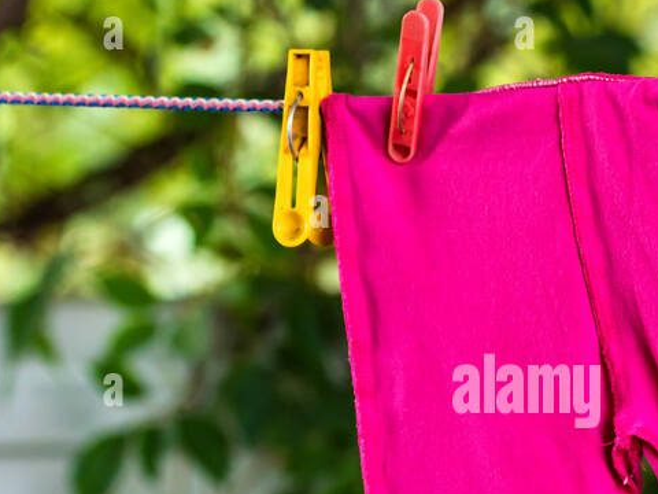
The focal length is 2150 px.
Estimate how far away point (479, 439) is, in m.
0.865
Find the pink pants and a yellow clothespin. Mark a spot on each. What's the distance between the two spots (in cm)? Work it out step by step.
Pink pants: at (610, 376), depth: about 86.3 cm
Yellow clothespin: at (300, 150), depth: about 85.8 cm
Offset in the image plane: about 15.3 cm
Depth offset = 86.3 - 85.8 = 0.5 cm
Total distance = sqrt(offset in the image plane^2 + depth offset^2) = sqrt(15.3^2 + 0.5^2) = 15.3 cm
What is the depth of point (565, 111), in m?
0.858
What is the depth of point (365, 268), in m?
0.867
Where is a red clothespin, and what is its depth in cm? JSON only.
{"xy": [414, 76], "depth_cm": 83.2}
